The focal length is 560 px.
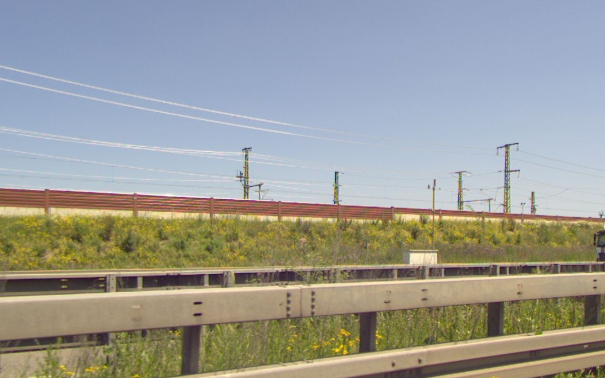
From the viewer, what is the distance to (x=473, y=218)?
45905 millimetres

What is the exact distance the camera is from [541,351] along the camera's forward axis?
418 cm

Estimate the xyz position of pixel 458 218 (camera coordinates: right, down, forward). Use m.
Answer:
(12.69, 2.30, 45.07)

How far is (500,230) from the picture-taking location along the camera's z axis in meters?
45.6

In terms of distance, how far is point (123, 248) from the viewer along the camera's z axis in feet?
98.5

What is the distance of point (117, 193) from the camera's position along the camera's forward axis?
34343 mm

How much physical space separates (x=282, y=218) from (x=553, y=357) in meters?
33.2

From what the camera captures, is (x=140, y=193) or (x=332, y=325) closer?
(x=332, y=325)

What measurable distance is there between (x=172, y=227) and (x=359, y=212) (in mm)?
15676

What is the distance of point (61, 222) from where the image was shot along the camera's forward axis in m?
30.6

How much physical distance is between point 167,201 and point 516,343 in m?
33.4

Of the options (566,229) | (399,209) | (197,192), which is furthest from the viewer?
(566,229)

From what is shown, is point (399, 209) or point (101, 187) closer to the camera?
point (101, 187)

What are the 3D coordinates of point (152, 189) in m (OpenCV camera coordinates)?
(-9.49, 0.09, 35.40)

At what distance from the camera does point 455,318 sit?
20.9 ft

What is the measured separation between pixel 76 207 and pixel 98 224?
3041 millimetres

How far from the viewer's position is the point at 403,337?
470 centimetres

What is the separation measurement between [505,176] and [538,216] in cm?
1970

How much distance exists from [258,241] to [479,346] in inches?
1200

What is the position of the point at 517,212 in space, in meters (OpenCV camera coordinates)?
(20.00, 2.13, 51.34)

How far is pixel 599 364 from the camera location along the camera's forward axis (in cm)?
466

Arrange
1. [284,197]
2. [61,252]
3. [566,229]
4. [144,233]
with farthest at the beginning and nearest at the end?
[566,229], [284,197], [144,233], [61,252]

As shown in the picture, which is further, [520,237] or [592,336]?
[520,237]
